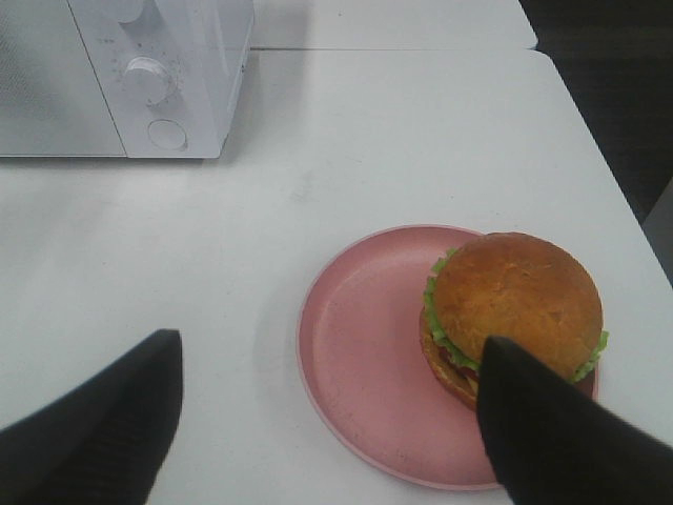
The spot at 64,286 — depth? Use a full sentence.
The spot at 64,286 has a depth from the camera of 441 mm.
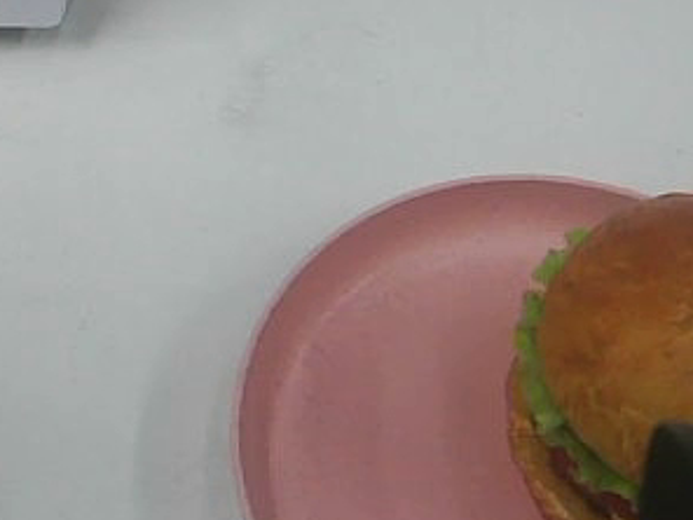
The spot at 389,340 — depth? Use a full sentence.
The spot at 389,340 has a depth from the camera of 422 mm.
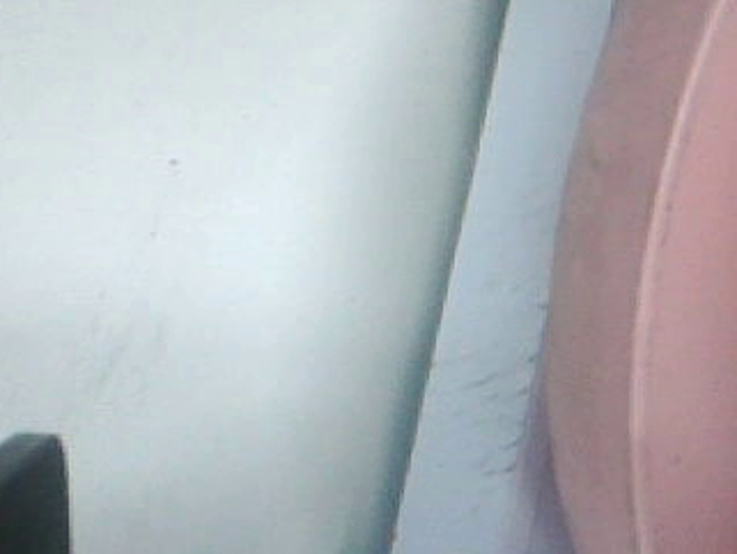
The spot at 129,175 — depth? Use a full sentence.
The spot at 129,175 has a depth from the camera of 201 mm.
